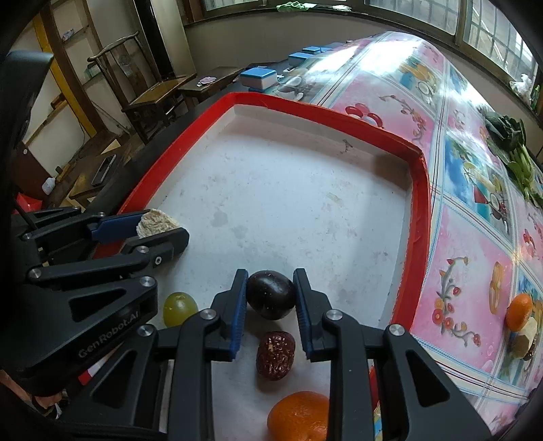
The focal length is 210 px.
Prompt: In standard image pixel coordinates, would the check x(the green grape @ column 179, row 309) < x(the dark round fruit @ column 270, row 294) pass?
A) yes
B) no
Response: A)

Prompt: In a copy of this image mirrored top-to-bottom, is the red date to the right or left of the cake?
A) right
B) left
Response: A)

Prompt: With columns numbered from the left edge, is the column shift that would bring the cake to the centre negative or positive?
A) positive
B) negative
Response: A)

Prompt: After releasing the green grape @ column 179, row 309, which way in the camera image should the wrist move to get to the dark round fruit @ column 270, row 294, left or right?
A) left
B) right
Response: B)

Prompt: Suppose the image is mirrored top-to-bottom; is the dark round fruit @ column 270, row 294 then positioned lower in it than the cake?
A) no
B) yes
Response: A)

